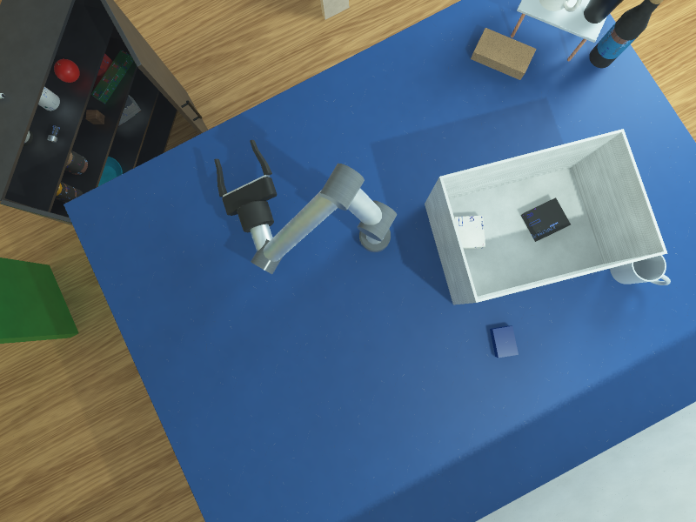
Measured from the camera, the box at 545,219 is 105.1 centimetres away.
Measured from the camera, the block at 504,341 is 102.6 centimetres away.
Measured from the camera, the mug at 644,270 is 104.3 centimetres away.
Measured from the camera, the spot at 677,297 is 104.8 centimetres away.
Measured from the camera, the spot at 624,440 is 101.4 centimetres away.
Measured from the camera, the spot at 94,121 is 164.5 centimetres away.
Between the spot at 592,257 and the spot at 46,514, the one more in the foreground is the spot at 592,257.
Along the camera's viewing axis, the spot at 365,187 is 110.8 centimetres out.
